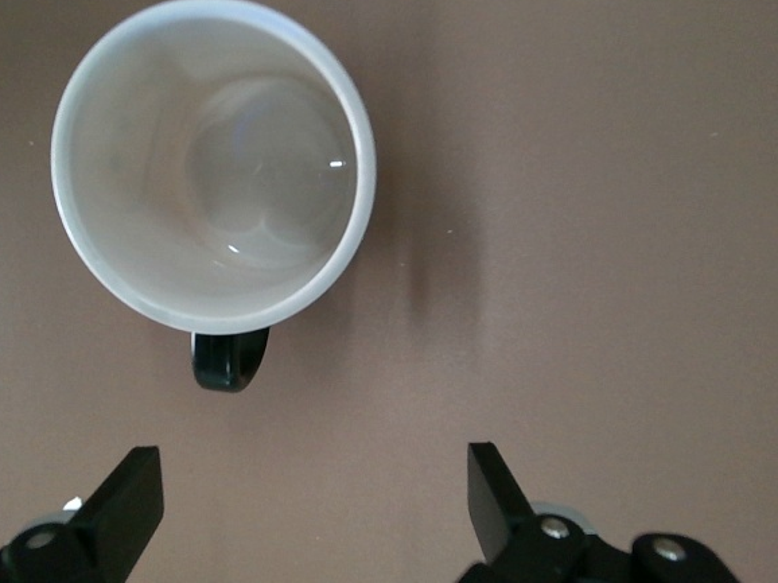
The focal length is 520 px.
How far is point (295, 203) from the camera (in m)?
0.231
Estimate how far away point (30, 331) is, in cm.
24.7
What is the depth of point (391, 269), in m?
0.233
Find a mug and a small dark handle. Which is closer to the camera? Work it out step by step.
Mug: at (214, 171), depth ≈ 23.2 cm
Small dark handle: at (226, 361), depth ≈ 18.0 cm
Comparison: 18.0 < 23.2
Closer to the camera: small dark handle
